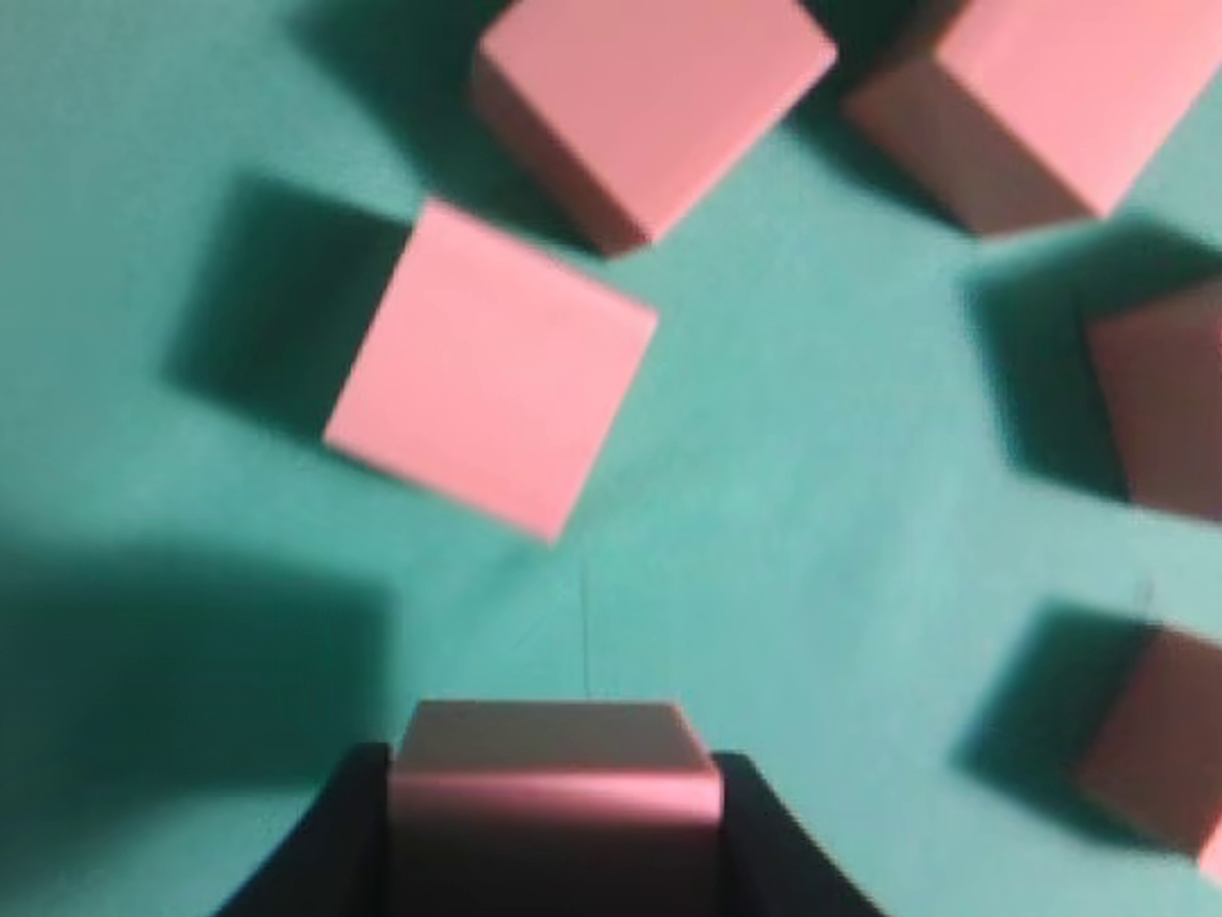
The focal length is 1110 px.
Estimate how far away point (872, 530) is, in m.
0.169
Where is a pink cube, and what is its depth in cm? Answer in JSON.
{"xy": [494, 367], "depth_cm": 12.8}
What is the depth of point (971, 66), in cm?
13.3
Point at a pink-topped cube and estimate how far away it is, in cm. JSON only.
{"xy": [1177, 759], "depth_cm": 16.3}
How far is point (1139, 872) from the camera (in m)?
0.183
